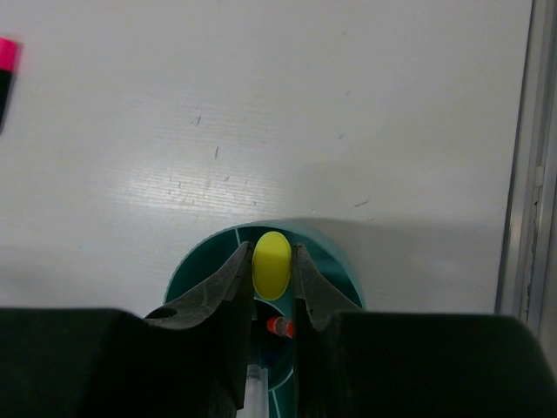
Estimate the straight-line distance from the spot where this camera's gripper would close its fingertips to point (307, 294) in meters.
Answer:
0.062

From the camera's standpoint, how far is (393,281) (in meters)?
0.310

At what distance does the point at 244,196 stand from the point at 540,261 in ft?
0.974

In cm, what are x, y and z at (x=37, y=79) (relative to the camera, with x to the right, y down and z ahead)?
(-27.4, -14.0, 37.3)

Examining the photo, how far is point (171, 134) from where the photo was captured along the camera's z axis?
1.134 feet

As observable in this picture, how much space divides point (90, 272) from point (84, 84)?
202mm

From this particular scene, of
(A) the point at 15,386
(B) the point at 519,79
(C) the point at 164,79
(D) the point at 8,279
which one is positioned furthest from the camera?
(D) the point at 8,279

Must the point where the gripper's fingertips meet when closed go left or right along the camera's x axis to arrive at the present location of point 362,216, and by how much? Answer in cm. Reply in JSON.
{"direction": "right", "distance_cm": 7.6}

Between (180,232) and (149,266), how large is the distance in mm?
51

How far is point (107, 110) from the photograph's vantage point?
359 millimetres

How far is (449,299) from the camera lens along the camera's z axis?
0.301 m

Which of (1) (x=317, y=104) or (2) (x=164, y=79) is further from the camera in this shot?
(2) (x=164, y=79)

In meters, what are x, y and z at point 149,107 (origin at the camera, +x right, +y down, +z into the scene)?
(-0.141, -0.102, 0.350)

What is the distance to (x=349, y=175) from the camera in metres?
0.315

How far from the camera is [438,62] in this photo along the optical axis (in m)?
0.299

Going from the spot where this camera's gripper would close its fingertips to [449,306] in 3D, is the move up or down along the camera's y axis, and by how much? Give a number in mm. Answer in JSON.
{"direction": "down", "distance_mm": 69}

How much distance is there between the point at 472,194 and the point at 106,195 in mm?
359

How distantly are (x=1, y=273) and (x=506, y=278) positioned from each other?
530 millimetres

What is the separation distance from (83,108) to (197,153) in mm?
142

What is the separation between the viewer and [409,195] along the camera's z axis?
1.003ft

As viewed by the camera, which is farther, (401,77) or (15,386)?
(401,77)

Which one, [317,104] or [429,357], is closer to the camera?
[429,357]

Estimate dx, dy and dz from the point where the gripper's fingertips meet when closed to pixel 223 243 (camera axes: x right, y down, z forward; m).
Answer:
(-0.041, 0.008, 0.105)

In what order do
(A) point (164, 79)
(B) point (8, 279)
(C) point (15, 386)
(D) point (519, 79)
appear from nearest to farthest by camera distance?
(C) point (15, 386), (D) point (519, 79), (A) point (164, 79), (B) point (8, 279)

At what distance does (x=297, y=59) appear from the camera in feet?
1.054

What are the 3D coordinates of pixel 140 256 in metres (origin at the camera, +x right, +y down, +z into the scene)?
(-0.152, 0.052, 0.355)

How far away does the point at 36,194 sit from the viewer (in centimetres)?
37.7
